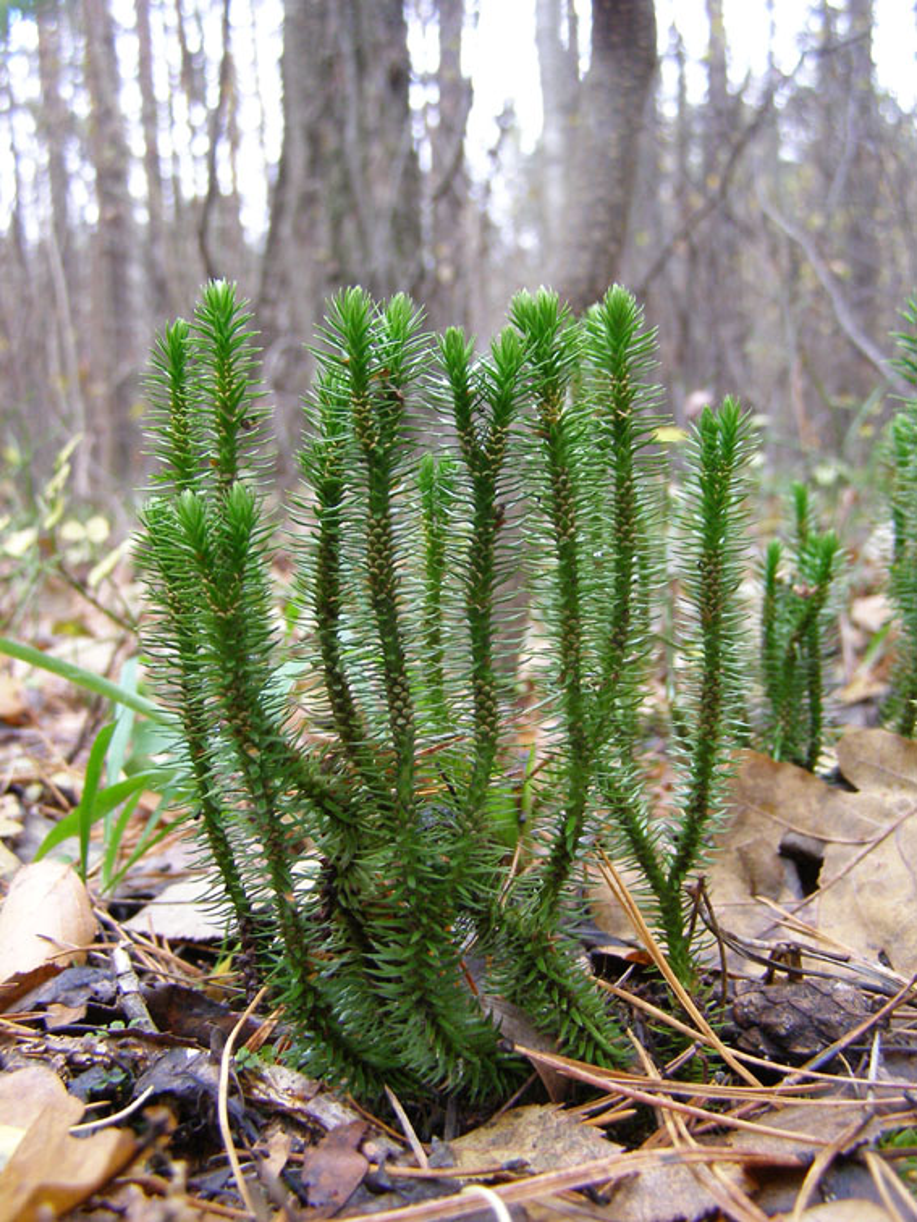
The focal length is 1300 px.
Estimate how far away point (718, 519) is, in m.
0.213
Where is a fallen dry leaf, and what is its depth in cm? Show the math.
Pixel: (531, 1141)
Endpoints: (450, 1145), (620, 1146)
Apparent size = sqrt((620 - 450)**2 + (1146 - 1145)**2) = 170 px
Real size ~ 2.6 cm
Depth = focal length * real size / apparent size = 1300 * 2.6 / 170 = 19.9 cm
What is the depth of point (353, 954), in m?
0.206
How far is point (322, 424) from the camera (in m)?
0.192
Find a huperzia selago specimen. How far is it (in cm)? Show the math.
Pixel: (424, 671)
Endpoints: (398, 296), (443, 1085)
Apparent size = sqrt((443 - 398)**2 + (1085 - 296)**2) = 790 px
Real size ~ 12.4 cm
Depth = focal length * real size / apparent size = 1300 * 12.4 / 790 = 20.4 cm
